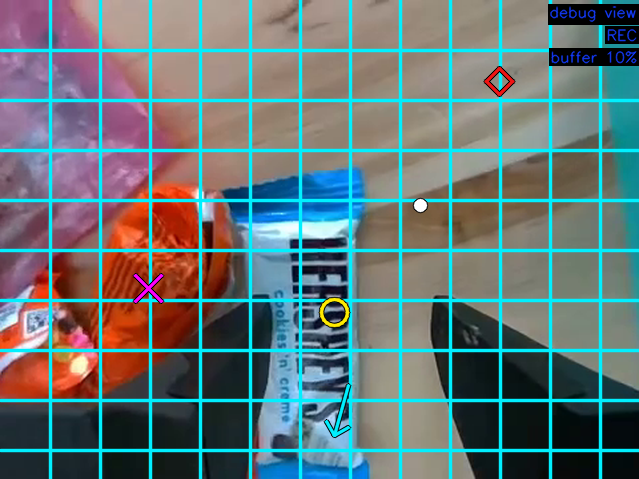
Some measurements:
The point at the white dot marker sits eleven centimetres from the camera.
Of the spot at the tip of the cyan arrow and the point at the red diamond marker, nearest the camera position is the point at the red diamond marker.
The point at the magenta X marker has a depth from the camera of ten centimetres.
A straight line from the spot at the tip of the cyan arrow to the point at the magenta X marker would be seven centimetres long.
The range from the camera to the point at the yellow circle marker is eleven centimetres.
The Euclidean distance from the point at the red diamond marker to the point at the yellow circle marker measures seven centimetres.
